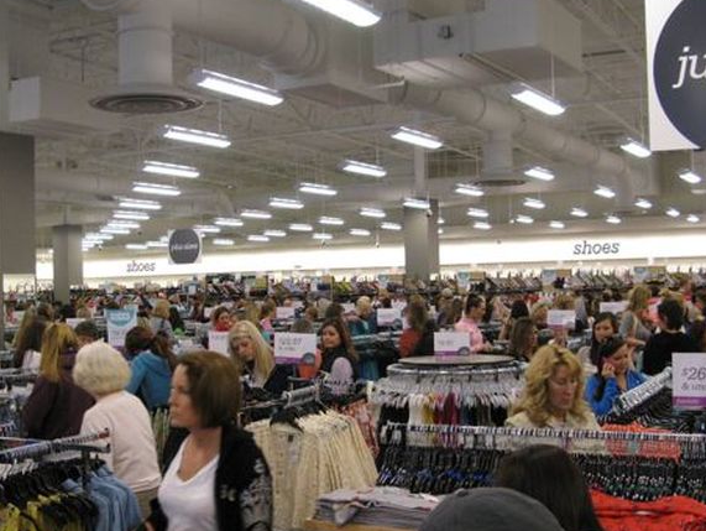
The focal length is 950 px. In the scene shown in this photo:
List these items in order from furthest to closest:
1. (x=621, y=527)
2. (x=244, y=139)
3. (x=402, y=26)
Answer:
(x=244, y=139) → (x=402, y=26) → (x=621, y=527)

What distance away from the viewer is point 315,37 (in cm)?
1145

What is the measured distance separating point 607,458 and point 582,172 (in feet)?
69.2

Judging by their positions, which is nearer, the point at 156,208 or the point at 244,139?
the point at 244,139

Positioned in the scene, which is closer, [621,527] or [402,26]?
[621,527]

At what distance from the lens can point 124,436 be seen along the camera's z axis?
454cm

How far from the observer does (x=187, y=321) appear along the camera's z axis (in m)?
16.0

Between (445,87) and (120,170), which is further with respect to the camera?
(120,170)

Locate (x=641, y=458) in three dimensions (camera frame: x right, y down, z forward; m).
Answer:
(1.24, 0.83, 4.01)

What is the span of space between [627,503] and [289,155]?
25.0 m

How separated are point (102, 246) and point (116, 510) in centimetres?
4511

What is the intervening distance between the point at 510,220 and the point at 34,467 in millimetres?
31955

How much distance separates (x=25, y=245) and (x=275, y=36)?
5935 millimetres

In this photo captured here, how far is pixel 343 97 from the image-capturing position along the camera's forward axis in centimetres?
1235

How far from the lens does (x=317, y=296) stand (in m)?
18.9

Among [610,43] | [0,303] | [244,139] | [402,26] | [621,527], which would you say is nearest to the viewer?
[621,527]

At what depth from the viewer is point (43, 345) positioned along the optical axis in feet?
18.2

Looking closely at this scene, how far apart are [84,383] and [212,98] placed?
1448cm

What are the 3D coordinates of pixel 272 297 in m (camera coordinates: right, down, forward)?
(-1.39, 0.56, 16.41)

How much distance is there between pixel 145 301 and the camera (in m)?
19.2

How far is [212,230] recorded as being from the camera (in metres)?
36.9

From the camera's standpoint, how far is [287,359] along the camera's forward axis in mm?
7440

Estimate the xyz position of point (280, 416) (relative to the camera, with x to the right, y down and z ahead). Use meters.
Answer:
(-0.37, 0.76, 4.77)
